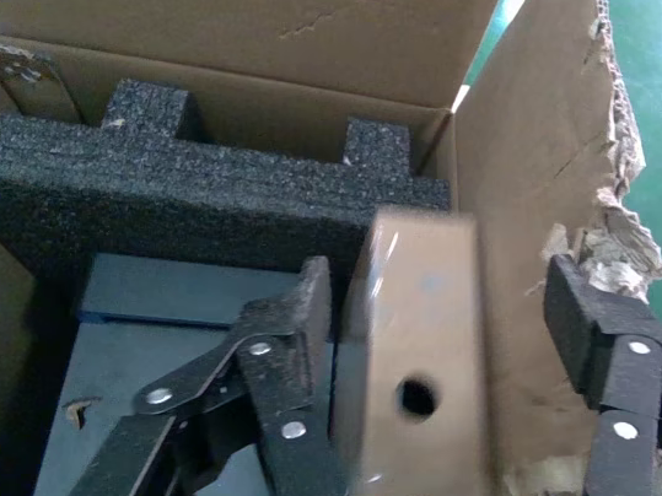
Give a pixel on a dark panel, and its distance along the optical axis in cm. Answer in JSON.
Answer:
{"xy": [179, 295], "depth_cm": 38.4}

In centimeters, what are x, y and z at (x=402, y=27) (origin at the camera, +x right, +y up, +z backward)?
(4.1, 12.4, -30.2)

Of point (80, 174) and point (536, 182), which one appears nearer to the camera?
point (536, 182)

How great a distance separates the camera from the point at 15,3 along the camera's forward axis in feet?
1.061

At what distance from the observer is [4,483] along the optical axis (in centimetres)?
40.5

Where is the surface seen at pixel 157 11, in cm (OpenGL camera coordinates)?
(-9.4, 13.1, -31.5)

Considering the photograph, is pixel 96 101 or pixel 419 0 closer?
pixel 419 0

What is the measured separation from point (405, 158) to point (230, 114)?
0.404 feet

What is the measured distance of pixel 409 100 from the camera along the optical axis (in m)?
0.352

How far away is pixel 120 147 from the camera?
0.332 meters

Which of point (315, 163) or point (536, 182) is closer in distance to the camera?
point (536, 182)

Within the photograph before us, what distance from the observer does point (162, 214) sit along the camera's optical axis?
1.109ft

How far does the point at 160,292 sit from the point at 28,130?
123 mm

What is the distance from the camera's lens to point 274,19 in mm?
308

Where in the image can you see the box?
(418, 344)

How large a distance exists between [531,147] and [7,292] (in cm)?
35.4

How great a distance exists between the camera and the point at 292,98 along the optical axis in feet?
1.181

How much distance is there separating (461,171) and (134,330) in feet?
0.802

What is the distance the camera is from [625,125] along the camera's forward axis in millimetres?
170
